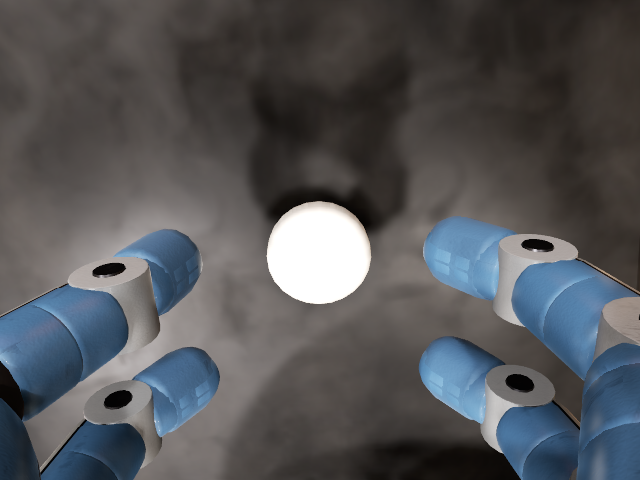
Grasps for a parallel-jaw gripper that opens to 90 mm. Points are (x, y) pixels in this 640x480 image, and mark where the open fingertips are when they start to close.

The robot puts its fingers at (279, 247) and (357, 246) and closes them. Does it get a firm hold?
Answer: No

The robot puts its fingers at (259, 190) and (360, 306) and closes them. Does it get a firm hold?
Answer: Yes

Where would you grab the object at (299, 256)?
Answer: [[241, 250], [396, 243]]

